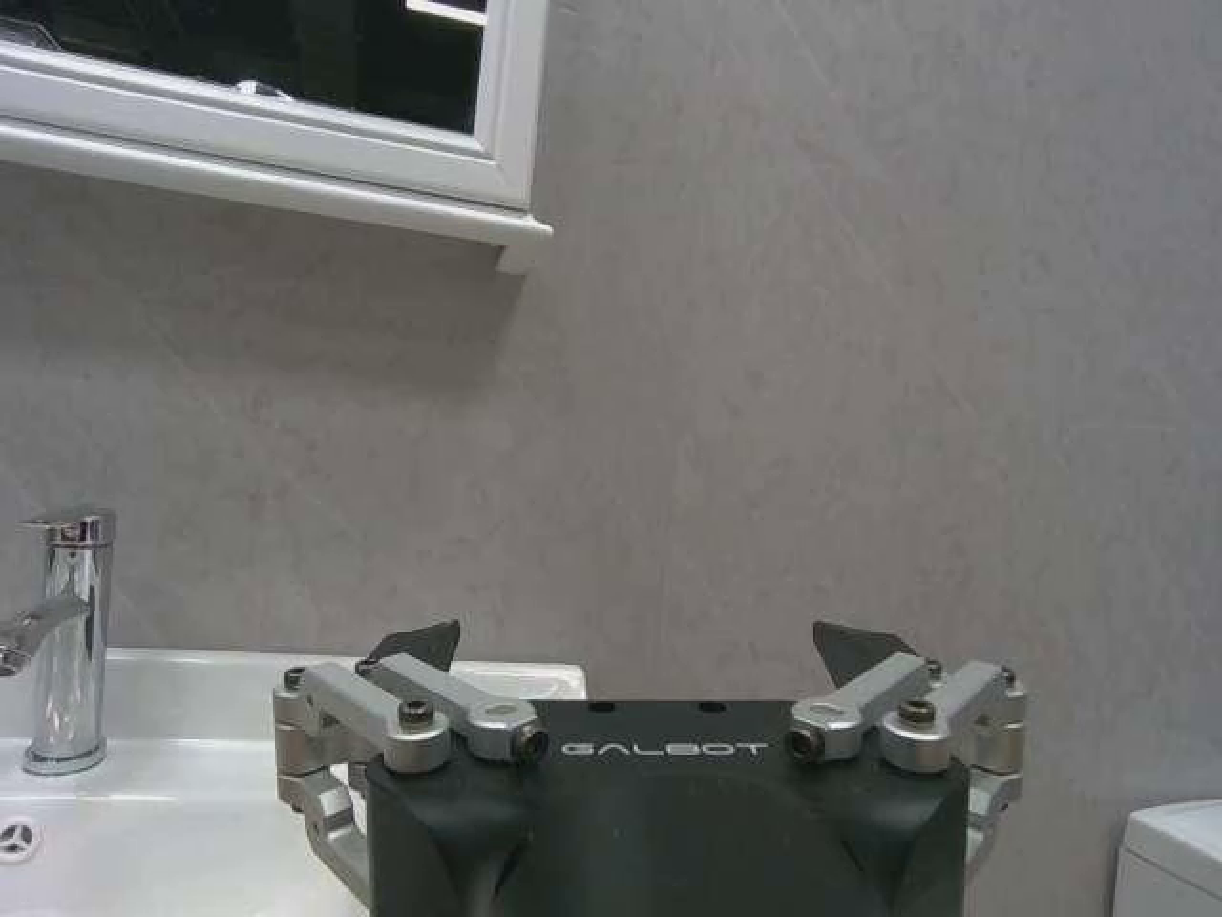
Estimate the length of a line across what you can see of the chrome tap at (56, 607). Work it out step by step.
Actual size: about 19.4 cm
Opposite edges: (48, 774), (61, 511)
Size in pixels = sqrt((61 - 48)^2 + (774 - 511)^2) = 263 px
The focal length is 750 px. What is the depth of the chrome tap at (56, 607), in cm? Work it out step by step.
Distance = focal length * actual size / size in pixels = 750 * 19.4 / 263 = 55.3 cm
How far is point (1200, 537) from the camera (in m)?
0.90
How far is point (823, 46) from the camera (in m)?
0.78
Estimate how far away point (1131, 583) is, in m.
0.88
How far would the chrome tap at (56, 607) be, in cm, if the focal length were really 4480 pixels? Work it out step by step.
Distance = focal length * actual size / size in pixels = 4480 * 19.4 / 263 = 330.5 cm
